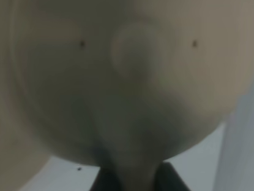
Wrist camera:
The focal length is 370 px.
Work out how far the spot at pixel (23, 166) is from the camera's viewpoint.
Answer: 0.257 m
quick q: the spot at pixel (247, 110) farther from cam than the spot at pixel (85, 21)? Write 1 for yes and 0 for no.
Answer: 1
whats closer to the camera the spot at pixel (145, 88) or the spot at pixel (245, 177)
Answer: the spot at pixel (145, 88)
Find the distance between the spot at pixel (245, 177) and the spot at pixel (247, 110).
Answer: 0.108 m
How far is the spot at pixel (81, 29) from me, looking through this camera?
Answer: 0.104 m
